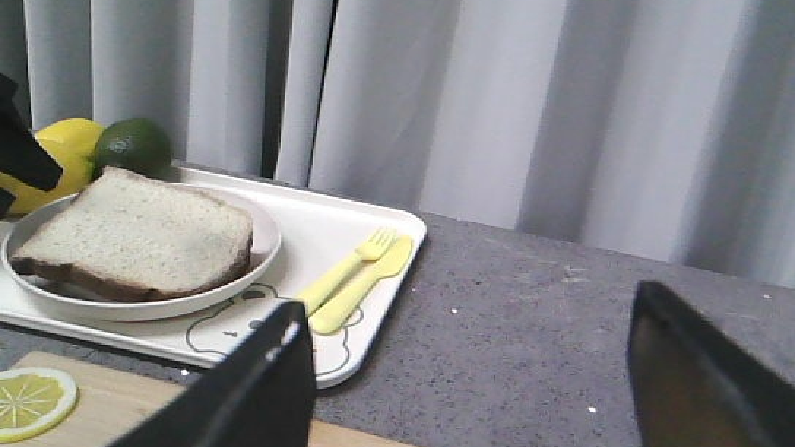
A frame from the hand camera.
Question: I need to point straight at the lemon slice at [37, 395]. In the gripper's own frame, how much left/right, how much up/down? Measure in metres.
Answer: 0.242 metres left, 0.200 metres down

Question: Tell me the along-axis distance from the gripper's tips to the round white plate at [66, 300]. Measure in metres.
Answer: 0.306 metres

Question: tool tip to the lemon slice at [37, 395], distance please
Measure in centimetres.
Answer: 39.0 centimetres

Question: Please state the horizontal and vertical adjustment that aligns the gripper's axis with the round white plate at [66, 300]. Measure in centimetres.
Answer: 26.2 centimetres left, 18.6 centimetres down

